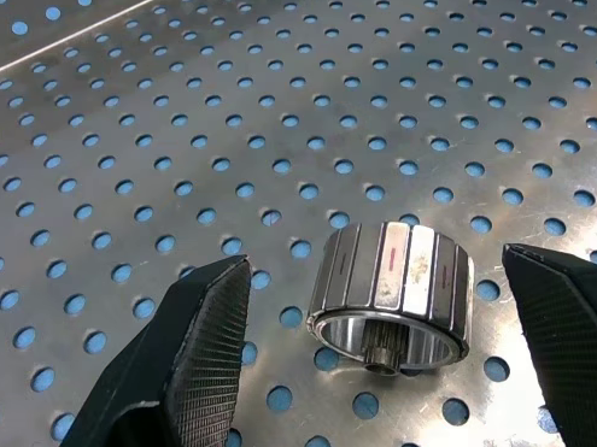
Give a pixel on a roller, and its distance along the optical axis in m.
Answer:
(394,293), 0.094 m

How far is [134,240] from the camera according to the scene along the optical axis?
0.495 feet

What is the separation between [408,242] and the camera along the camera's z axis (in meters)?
0.101

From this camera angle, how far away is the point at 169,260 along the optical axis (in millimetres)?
147

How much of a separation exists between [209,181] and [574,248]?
11.5 cm

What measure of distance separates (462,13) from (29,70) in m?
0.184

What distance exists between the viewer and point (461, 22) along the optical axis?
192mm

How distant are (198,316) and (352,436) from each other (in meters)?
0.058

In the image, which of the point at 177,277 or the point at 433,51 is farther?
the point at 433,51

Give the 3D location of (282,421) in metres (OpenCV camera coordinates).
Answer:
(-0.004, 0.047, 0.116)

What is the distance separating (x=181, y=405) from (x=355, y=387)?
2.46 inches

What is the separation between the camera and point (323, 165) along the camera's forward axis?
0.159m

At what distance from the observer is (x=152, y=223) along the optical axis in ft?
0.505

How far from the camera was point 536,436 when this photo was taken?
106 millimetres

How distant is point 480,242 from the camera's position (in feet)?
0.446

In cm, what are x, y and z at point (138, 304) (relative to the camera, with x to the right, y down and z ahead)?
(-4.6, 2.3, 14.1)

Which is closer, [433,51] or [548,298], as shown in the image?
[548,298]

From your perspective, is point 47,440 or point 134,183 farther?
point 134,183
